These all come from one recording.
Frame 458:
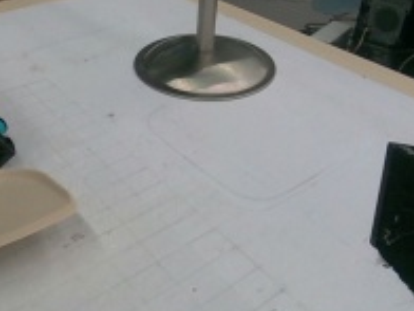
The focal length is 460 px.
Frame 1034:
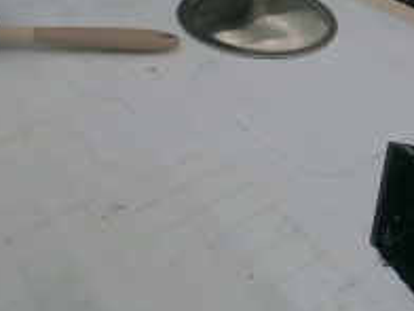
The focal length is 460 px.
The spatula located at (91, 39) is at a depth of 37 cm.
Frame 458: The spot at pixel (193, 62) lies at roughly 48 cm from the camera.
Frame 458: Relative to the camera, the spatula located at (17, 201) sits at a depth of 28 cm.
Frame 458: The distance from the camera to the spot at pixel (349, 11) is 258 cm.
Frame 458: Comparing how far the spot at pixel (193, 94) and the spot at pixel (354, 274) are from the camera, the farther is the spot at pixel (193, 94).
